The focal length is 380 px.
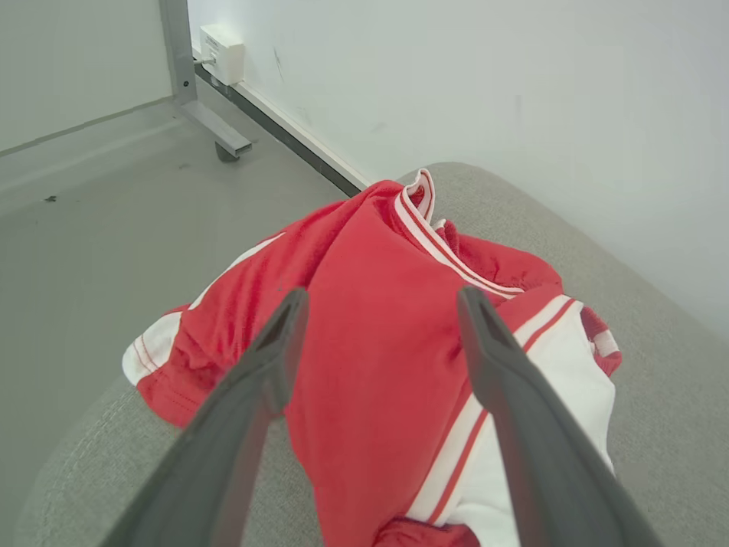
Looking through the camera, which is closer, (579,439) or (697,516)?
(579,439)

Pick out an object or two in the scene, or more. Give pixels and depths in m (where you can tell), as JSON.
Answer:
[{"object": "caster", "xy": [225, 155]}, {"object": "white wall box", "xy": [223, 52], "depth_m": 0.767}, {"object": "red cloth", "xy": [363, 250]}]

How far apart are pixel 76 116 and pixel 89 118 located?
0.90 inches

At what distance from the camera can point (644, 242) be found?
1.670 ft

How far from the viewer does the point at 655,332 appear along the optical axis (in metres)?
0.360

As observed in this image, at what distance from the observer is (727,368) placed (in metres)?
0.358

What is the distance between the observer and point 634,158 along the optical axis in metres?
0.468

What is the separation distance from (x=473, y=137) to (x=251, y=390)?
58.6 cm

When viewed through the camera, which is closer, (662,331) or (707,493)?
(707,493)

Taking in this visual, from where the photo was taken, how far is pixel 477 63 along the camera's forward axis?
0.523 meters

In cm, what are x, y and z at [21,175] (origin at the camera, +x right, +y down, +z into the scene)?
(-62.8, -18.0, 68.2)

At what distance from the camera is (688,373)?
1.090ft

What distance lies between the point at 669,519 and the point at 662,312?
0.762 feet

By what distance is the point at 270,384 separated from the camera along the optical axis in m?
0.081

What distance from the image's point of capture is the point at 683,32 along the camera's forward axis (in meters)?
0.384

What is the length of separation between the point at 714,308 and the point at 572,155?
0.983 feet

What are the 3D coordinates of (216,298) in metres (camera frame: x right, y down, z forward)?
(-0.094, 0.016, 0.239)
